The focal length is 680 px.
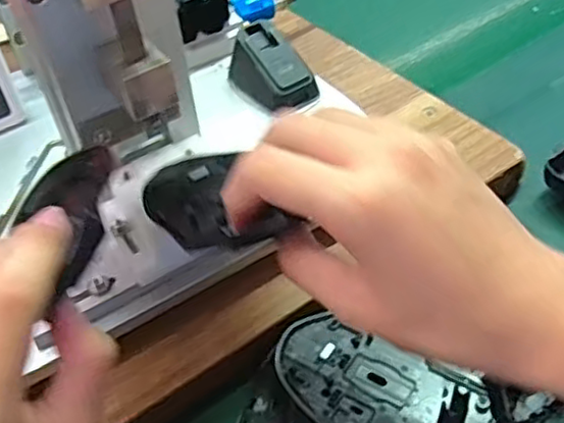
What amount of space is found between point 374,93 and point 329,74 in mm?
42

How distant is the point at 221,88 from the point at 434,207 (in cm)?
28.5

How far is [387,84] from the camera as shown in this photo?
1.723 feet

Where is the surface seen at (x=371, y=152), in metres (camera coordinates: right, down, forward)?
(0.034, -0.022, 0.254)

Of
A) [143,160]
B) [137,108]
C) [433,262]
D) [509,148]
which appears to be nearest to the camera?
[433,262]

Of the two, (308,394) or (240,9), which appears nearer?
(308,394)

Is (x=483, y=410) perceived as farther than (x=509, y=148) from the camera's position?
No

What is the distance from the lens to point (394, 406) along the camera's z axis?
1.130ft

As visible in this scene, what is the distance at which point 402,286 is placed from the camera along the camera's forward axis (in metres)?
0.249

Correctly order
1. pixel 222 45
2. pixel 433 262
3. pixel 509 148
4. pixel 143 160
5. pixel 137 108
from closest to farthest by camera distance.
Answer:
pixel 433 262
pixel 137 108
pixel 143 160
pixel 509 148
pixel 222 45

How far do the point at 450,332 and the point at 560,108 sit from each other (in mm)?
351

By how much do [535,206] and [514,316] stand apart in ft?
0.807

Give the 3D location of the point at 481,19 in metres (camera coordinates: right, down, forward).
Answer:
(0.189, -0.181, 0.638)

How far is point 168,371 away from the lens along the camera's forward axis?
0.369 metres

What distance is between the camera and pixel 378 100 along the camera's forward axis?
51.6cm

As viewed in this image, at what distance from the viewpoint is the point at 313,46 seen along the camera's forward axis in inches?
22.32

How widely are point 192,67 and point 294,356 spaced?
243 mm

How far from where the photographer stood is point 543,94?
55.2cm

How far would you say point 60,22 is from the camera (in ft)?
1.044

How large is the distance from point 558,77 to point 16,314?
48.6cm

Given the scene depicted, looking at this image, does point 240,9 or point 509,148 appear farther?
point 240,9

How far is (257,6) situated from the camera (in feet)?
1.755

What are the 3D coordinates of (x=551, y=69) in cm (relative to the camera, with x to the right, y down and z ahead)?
(22.6, -11.9, 57.1)
